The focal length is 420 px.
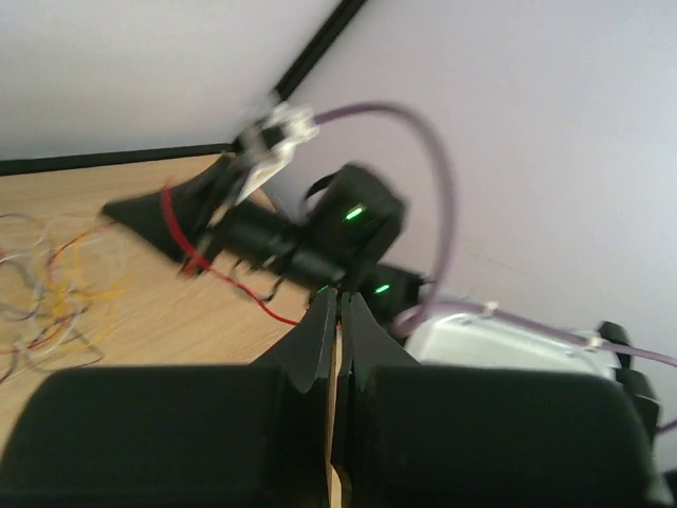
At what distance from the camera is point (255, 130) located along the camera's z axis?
302mm

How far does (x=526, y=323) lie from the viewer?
1.210 ft

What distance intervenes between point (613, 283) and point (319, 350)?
0.74 metres

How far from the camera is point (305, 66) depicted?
0.81 metres

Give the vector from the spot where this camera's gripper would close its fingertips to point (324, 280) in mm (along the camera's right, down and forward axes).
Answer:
(-7, 5, 215)

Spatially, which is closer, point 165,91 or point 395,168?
point 165,91

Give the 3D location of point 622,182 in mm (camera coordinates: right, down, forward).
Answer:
(430, -110, 621)

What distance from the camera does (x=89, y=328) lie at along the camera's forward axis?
0.49m

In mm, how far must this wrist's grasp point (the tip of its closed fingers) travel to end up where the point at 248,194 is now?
200

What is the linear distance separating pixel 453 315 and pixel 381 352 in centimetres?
28.9

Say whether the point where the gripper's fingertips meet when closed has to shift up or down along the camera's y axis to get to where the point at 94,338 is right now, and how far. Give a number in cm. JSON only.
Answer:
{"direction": "down", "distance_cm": 8.1}

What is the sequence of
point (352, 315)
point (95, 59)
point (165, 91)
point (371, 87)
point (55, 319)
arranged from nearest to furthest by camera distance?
point (352, 315)
point (55, 319)
point (95, 59)
point (165, 91)
point (371, 87)

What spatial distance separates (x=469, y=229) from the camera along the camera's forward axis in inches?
30.01

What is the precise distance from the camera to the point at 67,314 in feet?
1.59

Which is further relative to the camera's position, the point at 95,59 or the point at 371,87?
the point at 371,87

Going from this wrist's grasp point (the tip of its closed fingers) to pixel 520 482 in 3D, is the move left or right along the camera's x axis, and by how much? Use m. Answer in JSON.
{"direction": "right", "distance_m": 0.019}

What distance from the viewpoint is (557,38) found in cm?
61.0

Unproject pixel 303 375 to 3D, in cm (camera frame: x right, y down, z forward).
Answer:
(-0.6, 2.1, 7.4)

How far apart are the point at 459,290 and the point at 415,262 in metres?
0.10

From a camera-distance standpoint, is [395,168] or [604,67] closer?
[604,67]

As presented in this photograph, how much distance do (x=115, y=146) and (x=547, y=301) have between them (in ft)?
2.59

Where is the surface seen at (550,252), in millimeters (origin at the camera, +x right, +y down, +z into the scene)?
(362, -5, 704)

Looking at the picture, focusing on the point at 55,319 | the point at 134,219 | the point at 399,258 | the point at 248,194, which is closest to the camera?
the point at 248,194

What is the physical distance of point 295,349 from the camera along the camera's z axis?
8.9 centimetres

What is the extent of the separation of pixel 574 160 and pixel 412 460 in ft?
2.41

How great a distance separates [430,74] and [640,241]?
0.43 m

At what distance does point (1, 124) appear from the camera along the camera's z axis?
51.6cm
